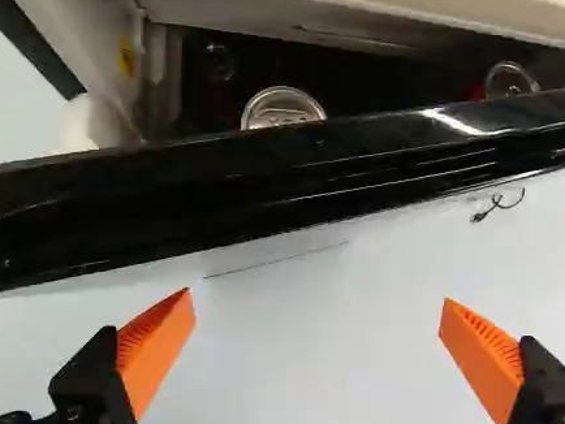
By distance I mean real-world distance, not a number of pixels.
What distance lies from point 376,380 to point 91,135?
3.082 ft

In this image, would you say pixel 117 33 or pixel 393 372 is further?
pixel 393 372

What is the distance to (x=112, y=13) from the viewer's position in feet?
0.82

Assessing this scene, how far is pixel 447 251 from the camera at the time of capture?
99.2 cm

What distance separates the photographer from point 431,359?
91.2 centimetres

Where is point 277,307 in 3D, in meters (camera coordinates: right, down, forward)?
(-0.012, 0.278, 0.888)

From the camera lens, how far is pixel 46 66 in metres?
0.24

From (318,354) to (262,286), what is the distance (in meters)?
0.26

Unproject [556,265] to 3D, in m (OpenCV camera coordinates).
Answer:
(1.018, 0.199, 1.031)

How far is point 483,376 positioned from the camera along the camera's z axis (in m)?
0.12

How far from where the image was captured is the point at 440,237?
99.9 centimetres

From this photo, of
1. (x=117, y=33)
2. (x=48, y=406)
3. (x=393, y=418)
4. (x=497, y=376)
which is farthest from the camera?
(x=393, y=418)

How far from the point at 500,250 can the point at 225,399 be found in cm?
101.4

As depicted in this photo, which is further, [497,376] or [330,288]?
[330,288]

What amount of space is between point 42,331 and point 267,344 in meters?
0.53

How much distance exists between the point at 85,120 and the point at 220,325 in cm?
68.6

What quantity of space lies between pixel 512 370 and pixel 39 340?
932 millimetres

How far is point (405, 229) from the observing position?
987 millimetres

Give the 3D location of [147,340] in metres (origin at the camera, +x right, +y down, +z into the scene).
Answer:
(-0.058, 0.056, 0.139)

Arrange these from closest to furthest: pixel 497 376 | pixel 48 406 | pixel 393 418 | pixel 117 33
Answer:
pixel 497 376
pixel 117 33
pixel 48 406
pixel 393 418

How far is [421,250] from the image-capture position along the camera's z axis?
98.1 centimetres

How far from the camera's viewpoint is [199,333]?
84.1 cm
